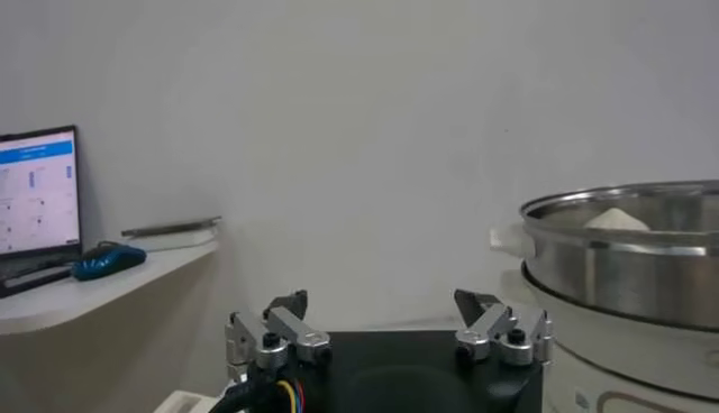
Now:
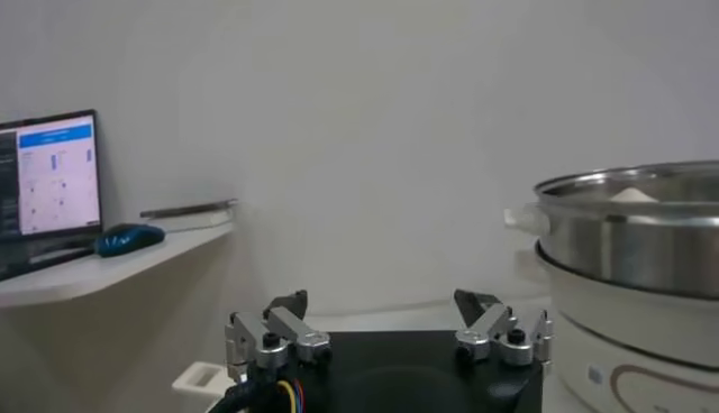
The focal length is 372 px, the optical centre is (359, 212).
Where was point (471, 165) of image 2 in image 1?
[457, 182]
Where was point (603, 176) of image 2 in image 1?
[587, 196]
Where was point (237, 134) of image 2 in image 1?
[222, 150]
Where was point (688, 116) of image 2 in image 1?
[667, 134]
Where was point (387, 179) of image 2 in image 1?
[373, 195]
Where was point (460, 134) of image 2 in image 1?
[446, 151]
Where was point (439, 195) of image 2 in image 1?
[426, 212]
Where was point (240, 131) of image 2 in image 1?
[226, 148]
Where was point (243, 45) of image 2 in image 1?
[228, 61]
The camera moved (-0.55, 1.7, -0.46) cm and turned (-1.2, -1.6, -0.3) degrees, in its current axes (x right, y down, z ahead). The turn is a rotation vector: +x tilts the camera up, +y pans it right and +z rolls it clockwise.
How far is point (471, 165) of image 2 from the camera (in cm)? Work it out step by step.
In image 1: (457, 182)
Lens distortion: small
With the camera's turn undone = (457, 182) rotated by (1.2, 1.6, 0.3) degrees = (469, 174)
Disparity in y = 174 - 165 = 9 px, too small to triangulate
Depth by eye ~ 66.4 cm
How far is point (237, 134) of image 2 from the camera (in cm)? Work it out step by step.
In image 1: (222, 150)
Lens distortion: small
With the camera's turn undone = (222, 150) rotated by (1.2, 1.6, 0.3) degrees = (234, 142)
Disparity in y = 142 - 134 = 8 px, too small to triangulate
Depth by eye ~ 70.5 cm
